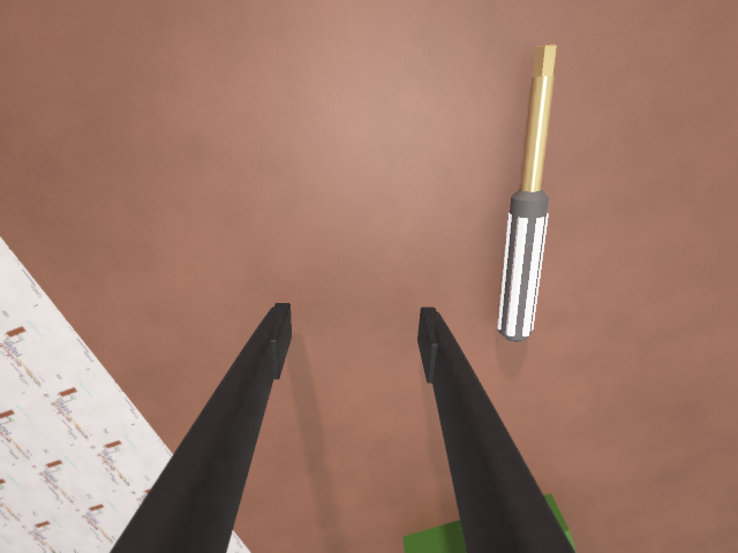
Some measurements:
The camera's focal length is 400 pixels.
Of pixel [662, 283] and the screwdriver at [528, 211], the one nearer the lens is the screwdriver at [528, 211].
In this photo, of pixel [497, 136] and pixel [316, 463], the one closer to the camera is pixel [497, 136].
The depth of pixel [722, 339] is 20.6 centimeters.
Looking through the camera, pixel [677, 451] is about 23.7 centimeters away.
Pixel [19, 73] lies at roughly 15.1 centimeters from the camera.
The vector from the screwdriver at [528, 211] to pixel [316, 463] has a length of 18.0 centimeters.
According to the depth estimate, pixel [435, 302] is 19.4 centimeters from the camera.
